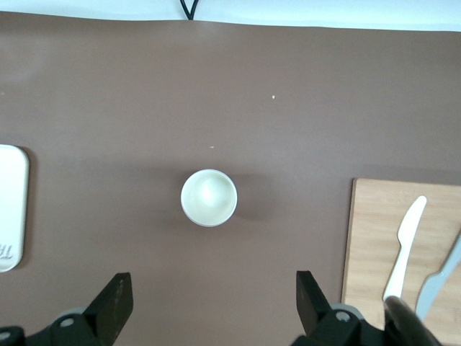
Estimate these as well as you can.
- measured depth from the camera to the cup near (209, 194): 45.2 cm.
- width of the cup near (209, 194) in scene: 8.7 cm.
